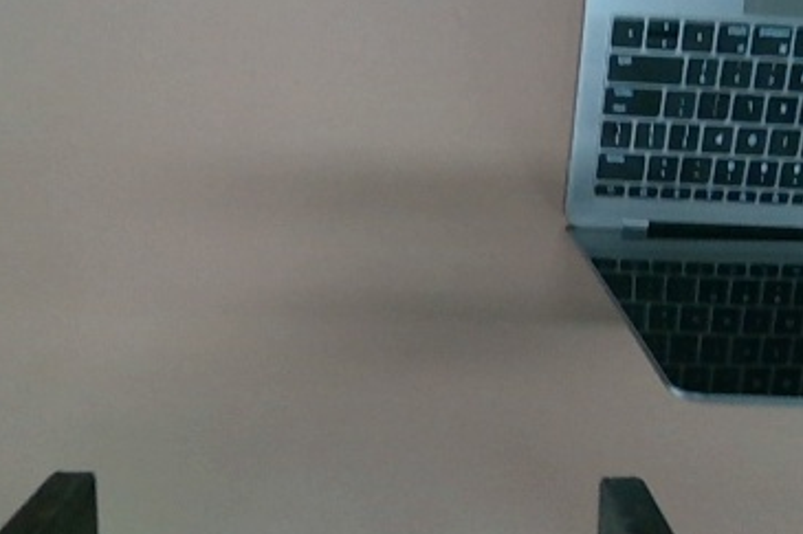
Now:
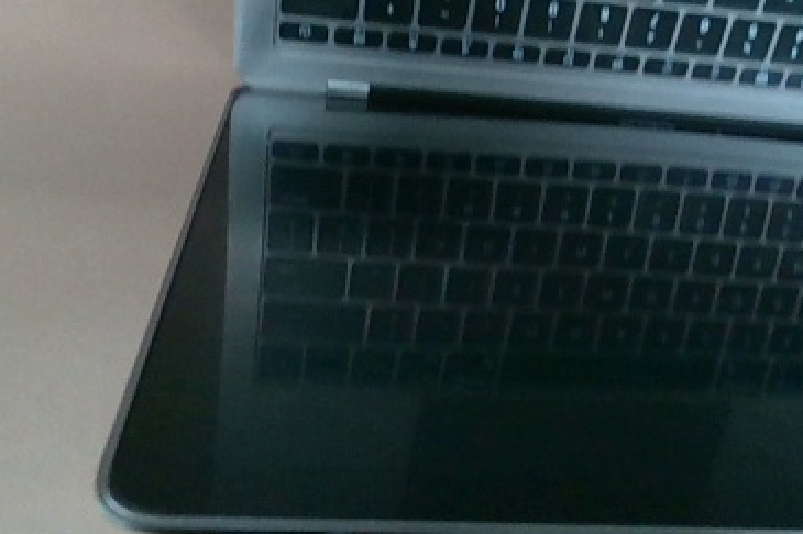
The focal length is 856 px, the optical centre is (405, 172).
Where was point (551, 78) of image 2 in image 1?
[763, 211]
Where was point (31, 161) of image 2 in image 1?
[429, 281]
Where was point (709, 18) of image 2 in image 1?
out of view
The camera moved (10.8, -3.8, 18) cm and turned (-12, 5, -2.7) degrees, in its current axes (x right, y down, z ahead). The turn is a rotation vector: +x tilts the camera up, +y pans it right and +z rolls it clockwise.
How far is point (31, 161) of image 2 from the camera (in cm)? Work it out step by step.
Match in image 1: (429, 281)
Lens distortion: small
Without the rotation = (429, 281) rotated by (12, -5, 2.7) degrees = (353, 100)
Shift in x = 353 − 31 = 322 px
Pixels from centre = 353 − 405 = -52 px
Depth = (focal length × move right − pixels from centre × move ahead) / shift = (856 × 10.8 − (-52) × 18) / 322 = (9244.8 − (-936)) / 322 = 10180.8 / 322 = 31.6 cm
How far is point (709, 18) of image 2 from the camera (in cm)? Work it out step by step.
Match in image 1: out of view, so can't triangulate
Depth ≈ 30.3 cm
